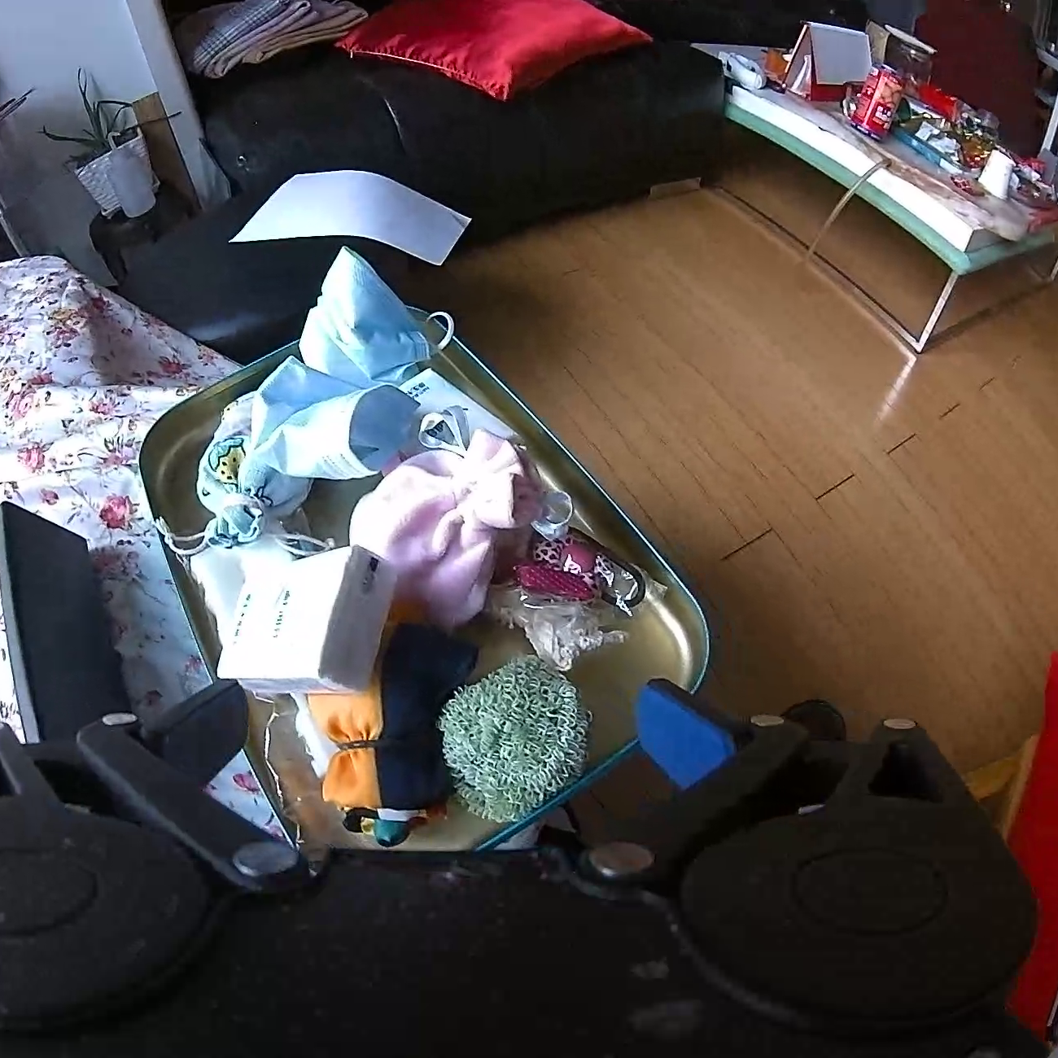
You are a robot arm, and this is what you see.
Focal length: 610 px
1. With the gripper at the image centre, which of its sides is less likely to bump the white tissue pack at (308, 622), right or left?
Right.
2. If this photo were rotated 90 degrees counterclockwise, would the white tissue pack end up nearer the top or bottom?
Bottom.
